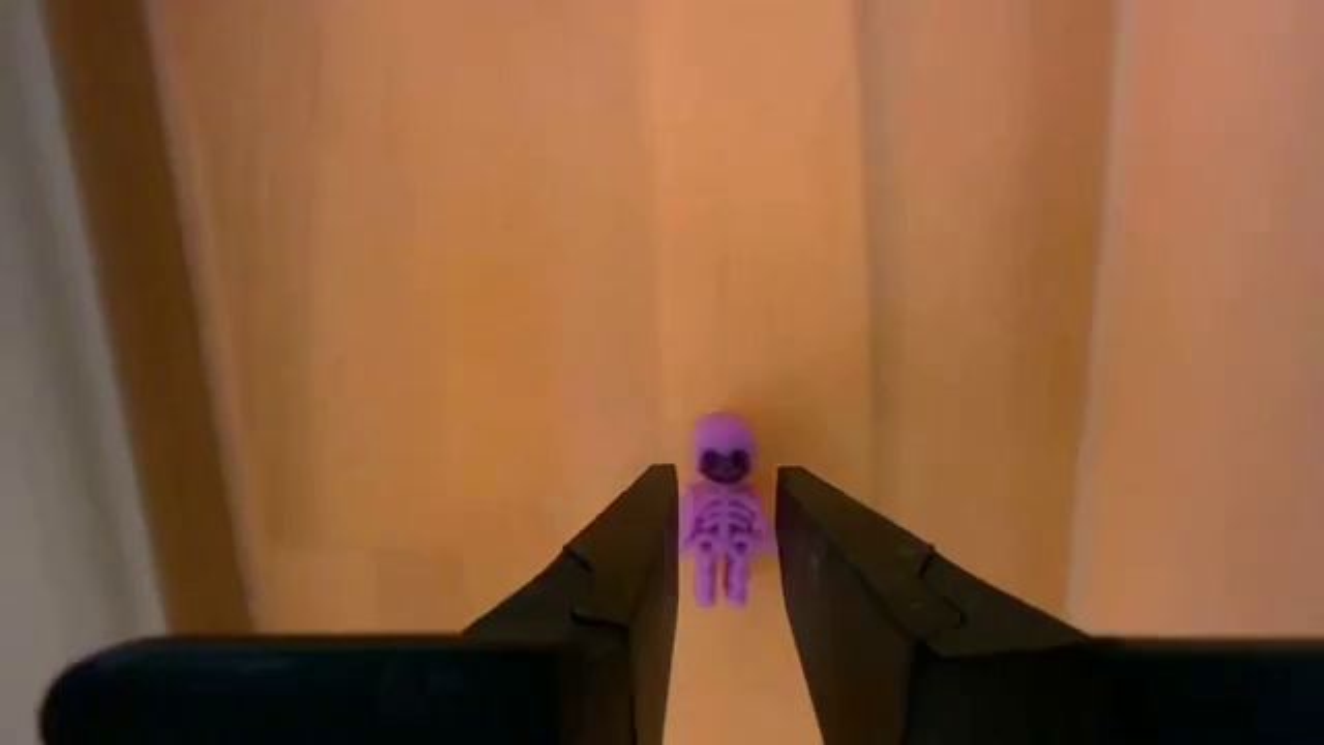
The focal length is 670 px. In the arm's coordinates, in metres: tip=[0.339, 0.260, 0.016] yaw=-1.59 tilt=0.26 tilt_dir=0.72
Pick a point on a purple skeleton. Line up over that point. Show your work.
Purple skeleton: pixel (725, 524)
Spot straight below the gripper: (733, 482)
Gap right in the image: about -0.001 m
Gap up in the image: about -0.007 m
Image right, in the arm's axes = (cos(yaw), sin(yaw)) = (cos(-1.59), sin(-1.59)) = (-0.019, -1.000)
Image up, in the arm's axes = (-sin(yaw), cos(yaw)) = (1.000, -0.019)
Move = gap right * image right + gap up * image up = -0.001 * (-0.019, -1.000) + (-0.007) * (1.000, -0.019) = (-0.007, 0.001) m
Goal = tip + move = (0.339, 0.260) + (-0.007, 0.001) = (0.332, 0.261) m
Distance to move = sqrt((-0.007)^2 + 0.001^2) = 0.007 m
Lined up before the move (within 0.02 m)? 0.007 < 0.02, so yes
